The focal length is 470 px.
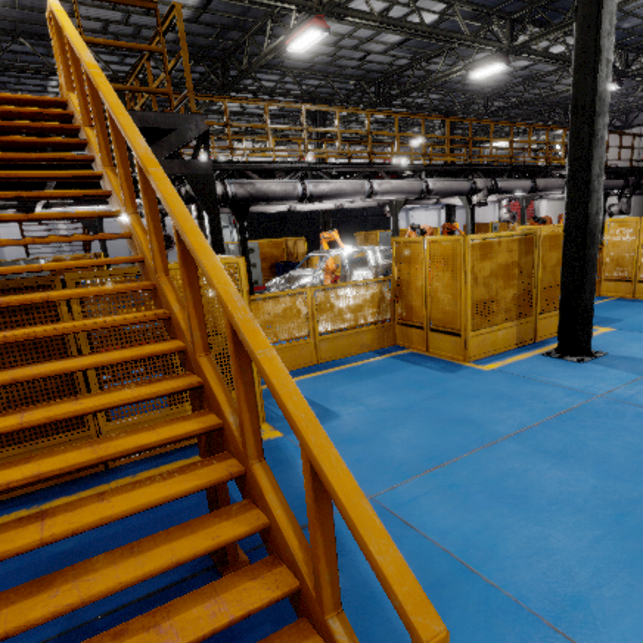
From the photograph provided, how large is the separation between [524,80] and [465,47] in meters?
7.10

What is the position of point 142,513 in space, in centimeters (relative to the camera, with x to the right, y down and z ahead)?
(-172, 187, 451)

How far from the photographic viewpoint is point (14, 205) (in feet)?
36.9

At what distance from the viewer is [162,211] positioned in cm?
1485

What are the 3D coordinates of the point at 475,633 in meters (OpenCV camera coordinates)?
(0.97, 1.97, 2.75)

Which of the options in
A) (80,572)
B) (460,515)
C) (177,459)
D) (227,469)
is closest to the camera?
(80,572)

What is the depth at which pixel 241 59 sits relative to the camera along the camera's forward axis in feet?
65.6

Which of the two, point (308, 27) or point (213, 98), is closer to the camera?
point (213, 98)

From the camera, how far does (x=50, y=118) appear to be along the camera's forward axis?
5.91 meters

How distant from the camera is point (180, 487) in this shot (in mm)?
2579

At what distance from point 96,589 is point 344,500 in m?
1.30

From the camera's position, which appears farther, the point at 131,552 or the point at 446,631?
the point at 131,552

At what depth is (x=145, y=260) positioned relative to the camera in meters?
4.02

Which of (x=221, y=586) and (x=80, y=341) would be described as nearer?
(x=221, y=586)

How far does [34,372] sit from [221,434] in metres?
1.17

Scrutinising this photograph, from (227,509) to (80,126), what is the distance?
4823mm

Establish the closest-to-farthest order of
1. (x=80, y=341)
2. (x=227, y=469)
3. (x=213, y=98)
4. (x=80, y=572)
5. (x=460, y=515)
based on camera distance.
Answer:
(x=80, y=572), (x=227, y=469), (x=460, y=515), (x=80, y=341), (x=213, y=98)

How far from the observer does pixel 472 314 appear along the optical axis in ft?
27.6

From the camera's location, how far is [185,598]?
89.5 inches

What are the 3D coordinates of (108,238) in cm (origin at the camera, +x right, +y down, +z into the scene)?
(-178, -68, 419)

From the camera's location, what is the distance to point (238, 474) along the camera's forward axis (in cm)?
271

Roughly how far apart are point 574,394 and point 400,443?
114 inches

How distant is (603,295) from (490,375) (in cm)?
871
